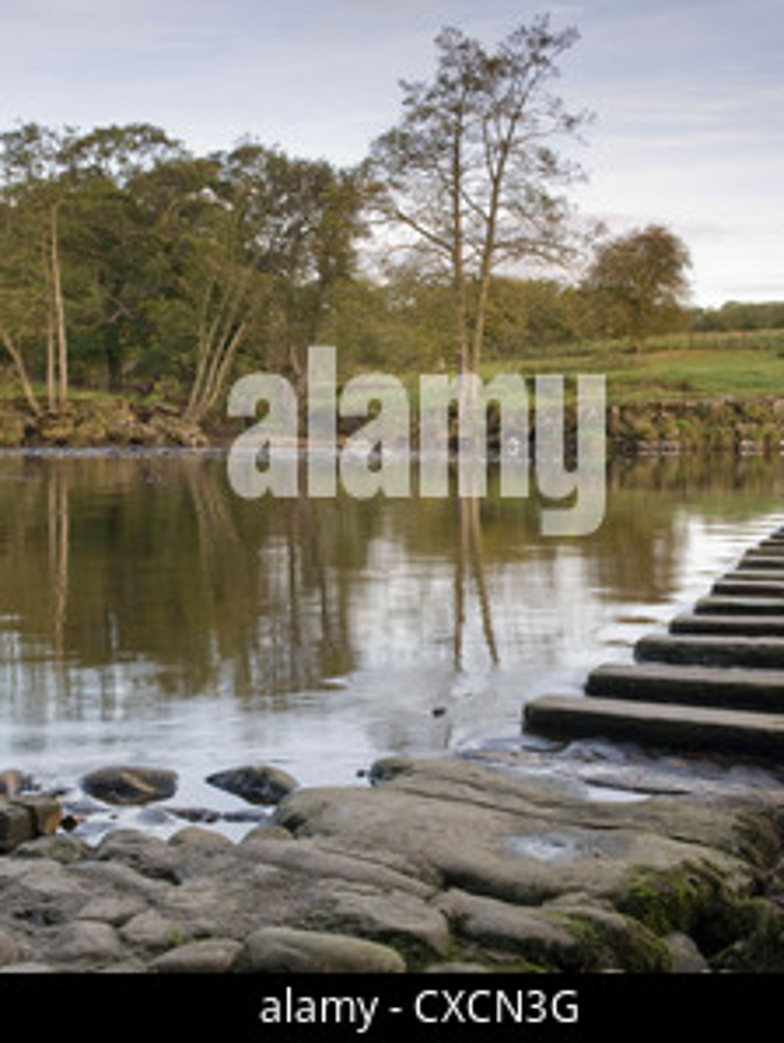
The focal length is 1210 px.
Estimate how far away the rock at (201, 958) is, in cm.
343.7
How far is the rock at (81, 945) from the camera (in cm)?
355.2
